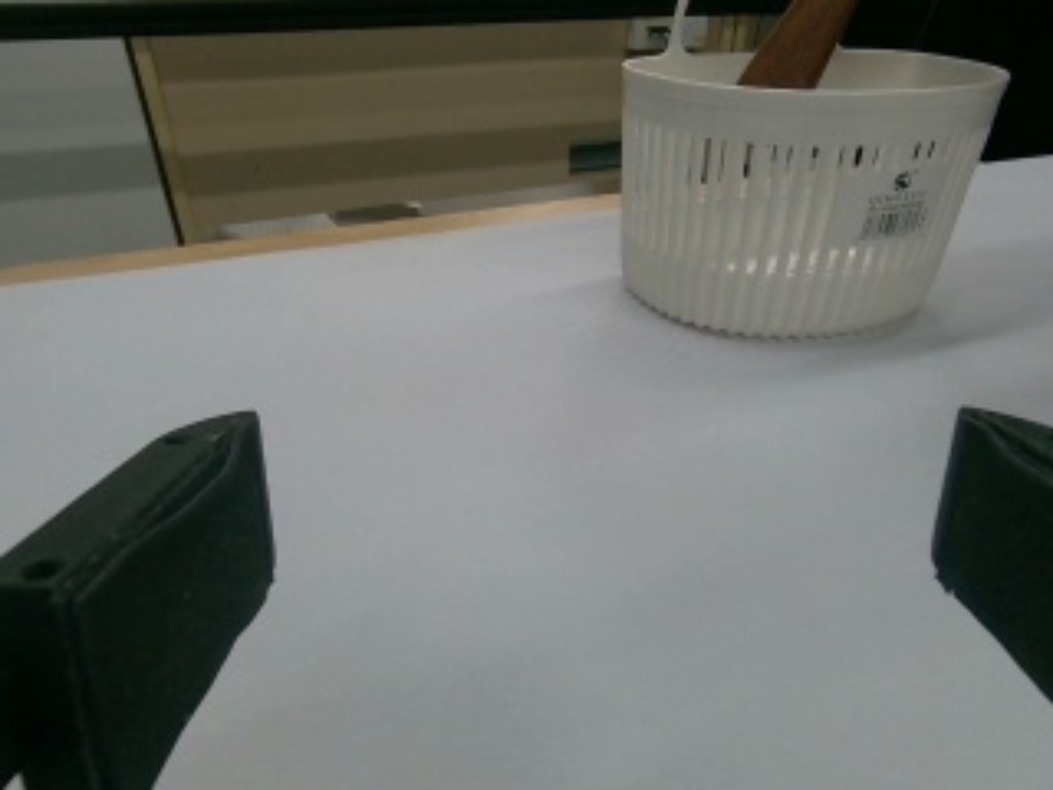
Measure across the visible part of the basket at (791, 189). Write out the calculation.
Real size ≈ 14.1 cm
Edge pixels: (623, 149), (954, 219)
Size in the image = √((954 - 623)² + (219 - 149)²) = 338 px
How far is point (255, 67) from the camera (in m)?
1.234
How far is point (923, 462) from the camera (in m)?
0.235
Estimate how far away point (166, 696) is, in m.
0.067
